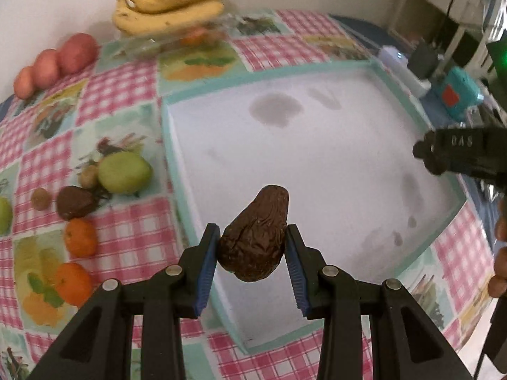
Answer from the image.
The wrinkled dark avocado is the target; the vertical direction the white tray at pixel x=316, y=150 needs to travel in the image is down.
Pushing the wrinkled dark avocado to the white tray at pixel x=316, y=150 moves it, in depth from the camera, farther
